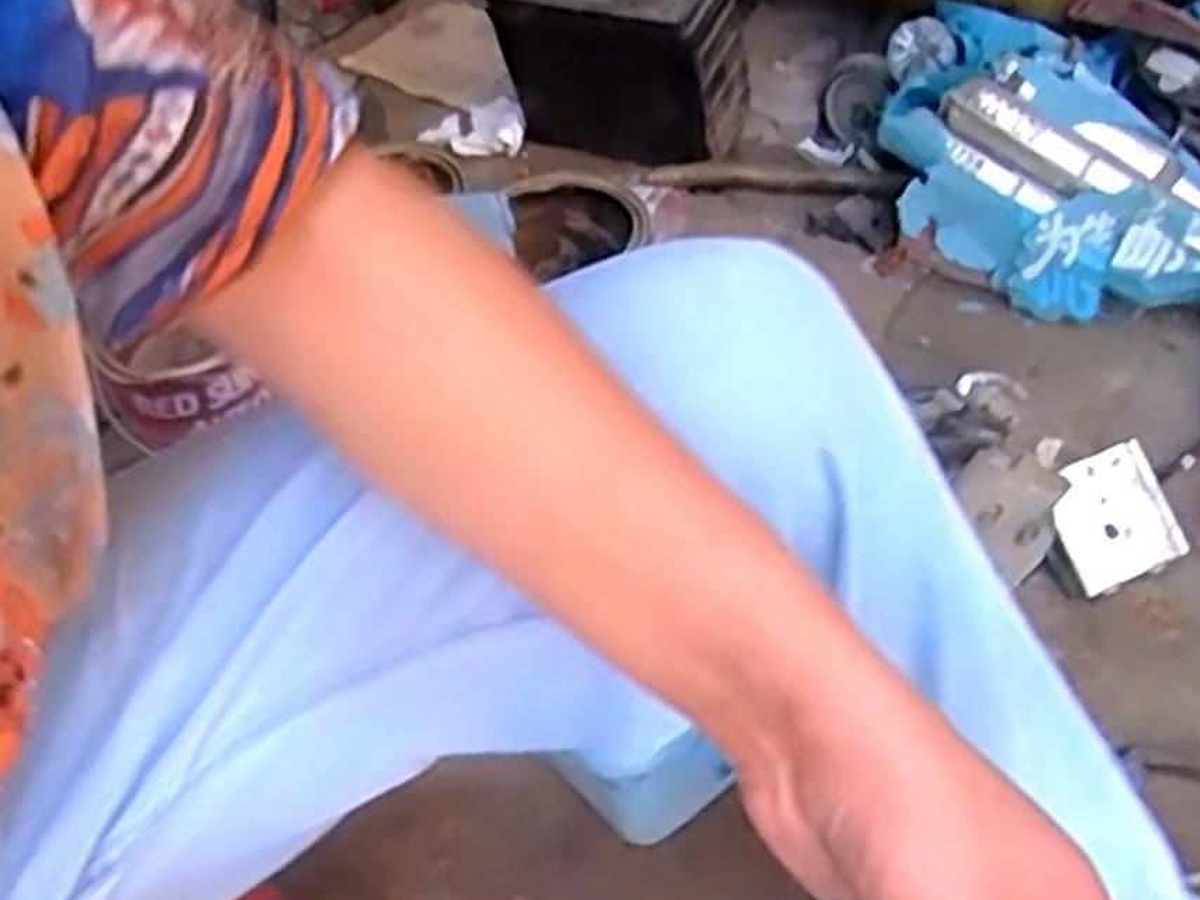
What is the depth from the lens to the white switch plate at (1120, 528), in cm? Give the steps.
Opposite edges: (1082, 458), (1140, 577)
True size across the line of sight ≈ 9.4 cm
Size in pixels = √((1140 - 1082)² + (577 - 458)²) = 132 px
Focal length ≈ 1130 px
Distance = focal length × true size / size in pixels = 1130 × 9.4 / 132 = 80.5 cm
